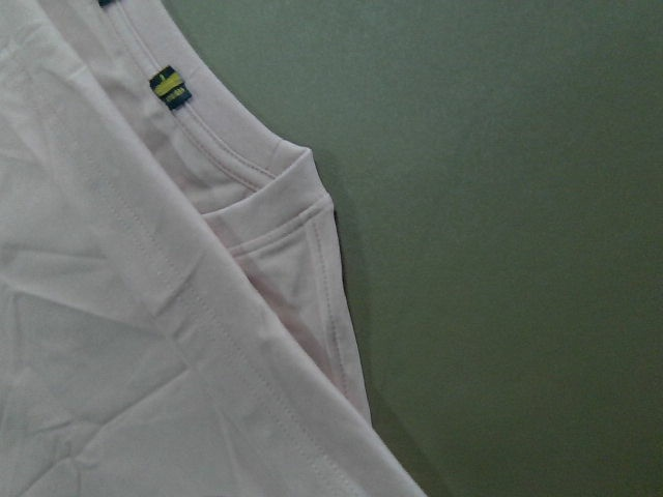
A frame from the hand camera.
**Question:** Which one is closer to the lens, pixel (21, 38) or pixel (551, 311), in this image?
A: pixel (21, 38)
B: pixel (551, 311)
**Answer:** B: pixel (551, 311)

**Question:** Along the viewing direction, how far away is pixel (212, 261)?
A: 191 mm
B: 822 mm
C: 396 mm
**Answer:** A: 191 mm

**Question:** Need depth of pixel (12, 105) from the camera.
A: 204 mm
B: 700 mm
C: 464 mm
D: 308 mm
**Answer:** A: 204 mm

